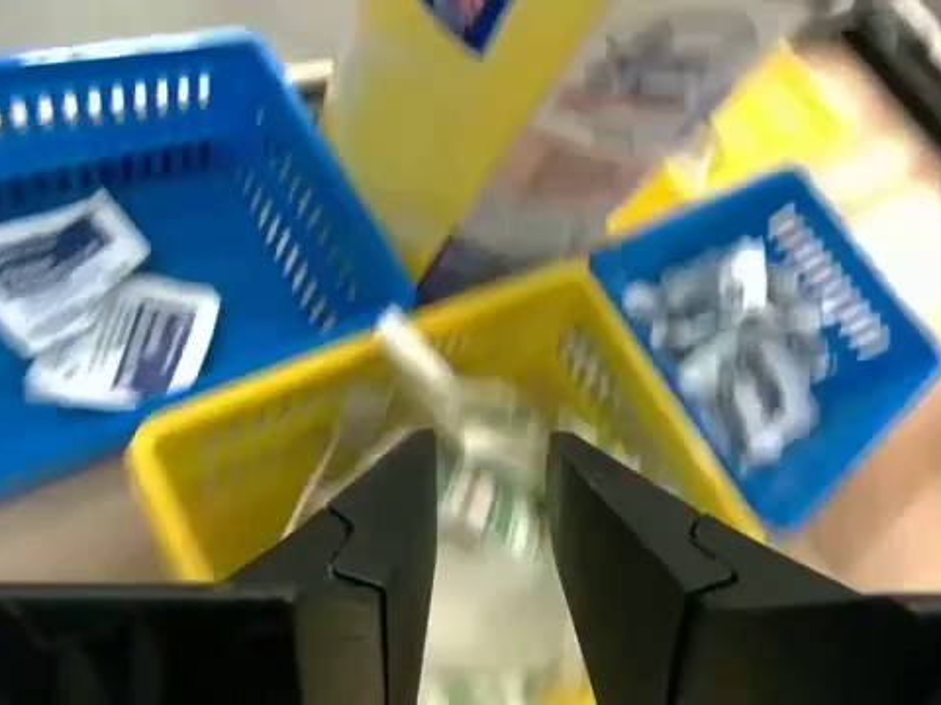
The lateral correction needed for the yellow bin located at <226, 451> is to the left.
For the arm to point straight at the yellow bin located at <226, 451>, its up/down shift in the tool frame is 3 centimeters down.
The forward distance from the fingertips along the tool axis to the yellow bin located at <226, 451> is 6 centimeters.
